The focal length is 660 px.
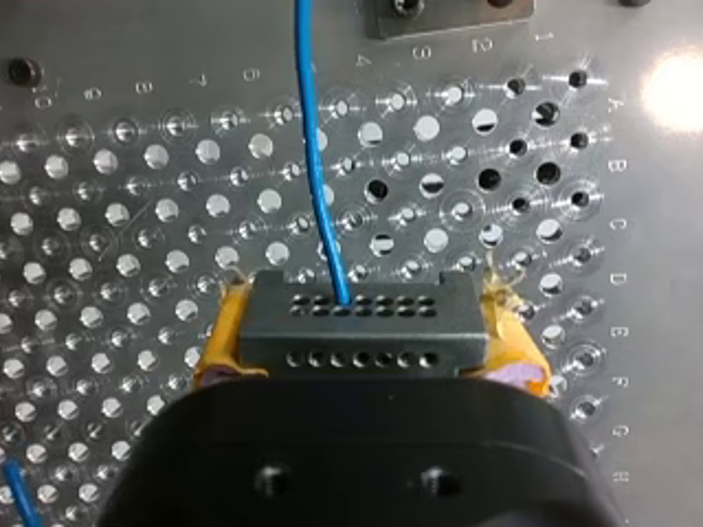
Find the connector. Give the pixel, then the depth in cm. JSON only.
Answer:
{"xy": [359, 323], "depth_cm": 11.0}

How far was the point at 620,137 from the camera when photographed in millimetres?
236

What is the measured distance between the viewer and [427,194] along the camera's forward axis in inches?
9.68

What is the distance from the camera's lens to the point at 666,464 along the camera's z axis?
27.3 centimetres

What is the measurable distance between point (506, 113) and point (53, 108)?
167mm

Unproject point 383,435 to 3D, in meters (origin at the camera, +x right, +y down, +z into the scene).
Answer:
(0.004, 0.021, 0.078)

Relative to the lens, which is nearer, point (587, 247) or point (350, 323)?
point (350, 323)

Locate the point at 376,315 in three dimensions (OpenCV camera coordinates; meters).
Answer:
(0.004, 0.009, 0.113)

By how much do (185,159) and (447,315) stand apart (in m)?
0.167

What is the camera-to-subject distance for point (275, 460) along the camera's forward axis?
0.246 ft

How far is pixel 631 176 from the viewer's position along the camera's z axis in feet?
0.792

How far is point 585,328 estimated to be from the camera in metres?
0.262

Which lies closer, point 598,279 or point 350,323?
point 350,323

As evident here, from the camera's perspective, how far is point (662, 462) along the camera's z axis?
27.3 centimetres

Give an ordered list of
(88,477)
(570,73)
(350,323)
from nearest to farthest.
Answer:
(350,323)
(570,73)
(88,477)

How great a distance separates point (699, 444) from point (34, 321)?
0.278 metres

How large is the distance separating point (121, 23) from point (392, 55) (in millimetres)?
97

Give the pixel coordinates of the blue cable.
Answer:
[315, 165]

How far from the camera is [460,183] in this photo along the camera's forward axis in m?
0.243
